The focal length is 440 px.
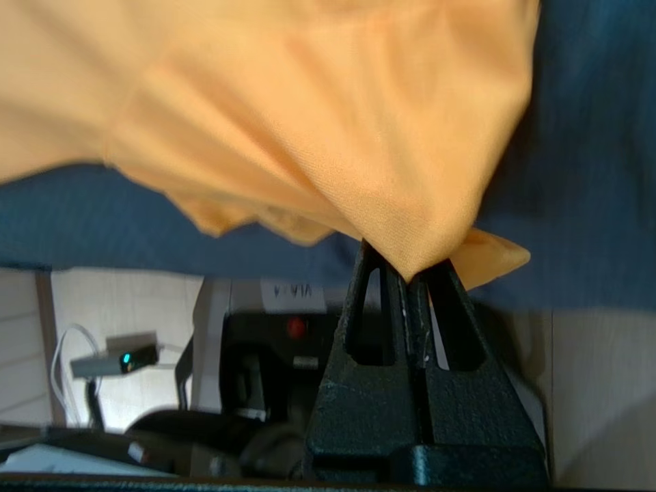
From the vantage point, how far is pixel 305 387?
0.662m

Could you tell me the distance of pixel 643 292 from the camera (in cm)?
15.9

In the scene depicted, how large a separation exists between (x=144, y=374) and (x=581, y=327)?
42.96 inches

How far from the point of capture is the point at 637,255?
146mm

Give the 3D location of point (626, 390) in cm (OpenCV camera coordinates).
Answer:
(45.4, 22.0, 63.6)

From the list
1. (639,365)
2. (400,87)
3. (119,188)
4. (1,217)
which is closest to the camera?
(400,87)

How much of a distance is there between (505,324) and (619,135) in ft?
2.090

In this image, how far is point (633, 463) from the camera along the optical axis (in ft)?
2.113

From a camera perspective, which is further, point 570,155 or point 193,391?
point 193,391

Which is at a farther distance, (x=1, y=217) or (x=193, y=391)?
(x=193, y=391)

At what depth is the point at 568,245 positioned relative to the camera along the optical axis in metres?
0.156

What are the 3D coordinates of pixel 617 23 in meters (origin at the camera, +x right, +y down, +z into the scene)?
(0.080, -0.061, 0.115)

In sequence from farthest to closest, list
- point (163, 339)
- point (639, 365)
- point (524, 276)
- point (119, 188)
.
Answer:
point (163, 339)
point (639, 365)
point (119, 188)
point (524, 276)

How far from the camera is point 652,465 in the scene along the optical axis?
630 mm

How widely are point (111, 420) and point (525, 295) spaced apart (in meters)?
1.479

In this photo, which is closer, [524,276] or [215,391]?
[524,276]

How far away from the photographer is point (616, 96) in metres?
0.122

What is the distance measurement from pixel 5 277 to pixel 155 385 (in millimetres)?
530

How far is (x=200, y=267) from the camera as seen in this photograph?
11.64 inches

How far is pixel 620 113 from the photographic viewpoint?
12.3cm

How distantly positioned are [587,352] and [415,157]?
68.8 cm

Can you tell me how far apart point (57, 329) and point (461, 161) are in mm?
1606

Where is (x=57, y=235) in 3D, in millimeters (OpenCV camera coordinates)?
(-196, -8, 335)
